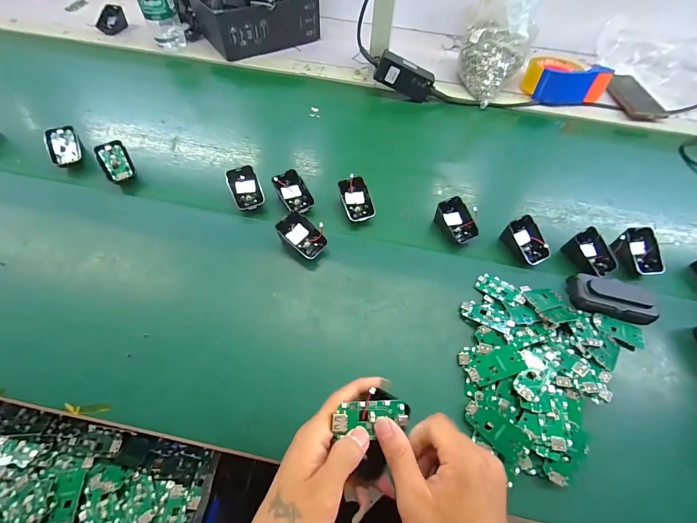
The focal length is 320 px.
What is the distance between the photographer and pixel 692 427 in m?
0.389

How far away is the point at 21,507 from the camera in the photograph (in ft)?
1.276

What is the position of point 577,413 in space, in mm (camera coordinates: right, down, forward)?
(256, 170, 363)

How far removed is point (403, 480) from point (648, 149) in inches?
34.16

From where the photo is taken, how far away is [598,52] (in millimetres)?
779

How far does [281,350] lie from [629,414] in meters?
0.433

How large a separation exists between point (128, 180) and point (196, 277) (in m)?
0.233

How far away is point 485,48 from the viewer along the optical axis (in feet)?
2.125

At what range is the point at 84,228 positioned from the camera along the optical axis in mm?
480

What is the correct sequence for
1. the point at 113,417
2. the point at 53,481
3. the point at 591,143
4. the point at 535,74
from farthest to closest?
the point at 591,143, the point at 535,74, the point at 53,481, the point at 113,417

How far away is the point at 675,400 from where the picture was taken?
0.397 m

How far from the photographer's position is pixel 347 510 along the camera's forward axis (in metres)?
0.438

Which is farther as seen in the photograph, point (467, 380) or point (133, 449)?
point (133, 449)

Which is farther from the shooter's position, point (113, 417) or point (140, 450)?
point (140, 450)

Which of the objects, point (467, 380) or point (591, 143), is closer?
point (467, 380)

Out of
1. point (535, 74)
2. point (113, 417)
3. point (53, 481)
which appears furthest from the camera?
point (535, 74)

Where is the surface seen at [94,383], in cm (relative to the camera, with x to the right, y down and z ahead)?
(-29.7, 14.2, 37.9)

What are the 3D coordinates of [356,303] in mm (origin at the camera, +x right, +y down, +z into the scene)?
(11, 56, 433)

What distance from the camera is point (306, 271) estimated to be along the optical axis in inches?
18.11

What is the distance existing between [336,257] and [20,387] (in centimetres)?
40.4

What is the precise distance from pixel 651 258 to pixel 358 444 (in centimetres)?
51.2

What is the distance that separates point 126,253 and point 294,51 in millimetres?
605

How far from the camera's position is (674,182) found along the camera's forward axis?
27.08 inches
